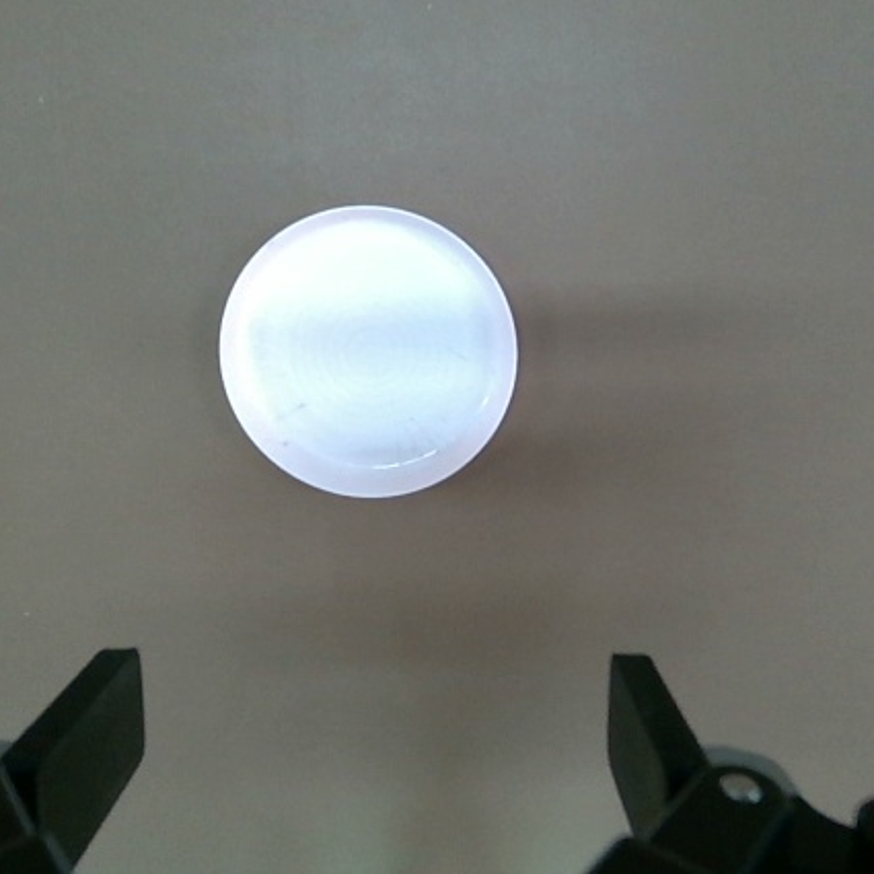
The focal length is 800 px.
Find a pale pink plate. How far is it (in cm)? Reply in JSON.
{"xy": [367, 348], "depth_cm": 51.0}
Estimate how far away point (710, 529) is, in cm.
53.5
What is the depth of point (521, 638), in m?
0.557
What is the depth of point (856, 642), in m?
0.552
